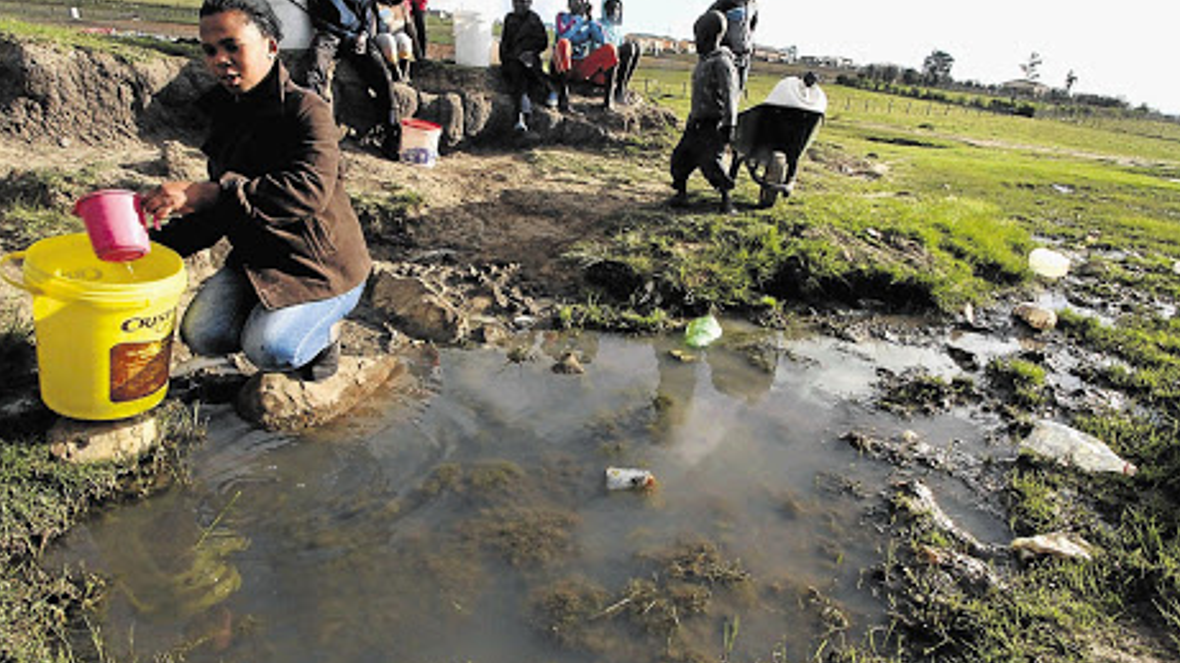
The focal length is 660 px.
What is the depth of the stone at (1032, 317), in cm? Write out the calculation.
Edge pixels: (1013, 309), (1056, 324)
Physical span ≈ 37.6 cm
Span in the image = sqrt((1056 - 1013)^2 + (324 - 309)^2) = 46 px
Distance from the camera = focal length * physical span / span in the image = 660 * 37.6 / 46 = 539.5 cm
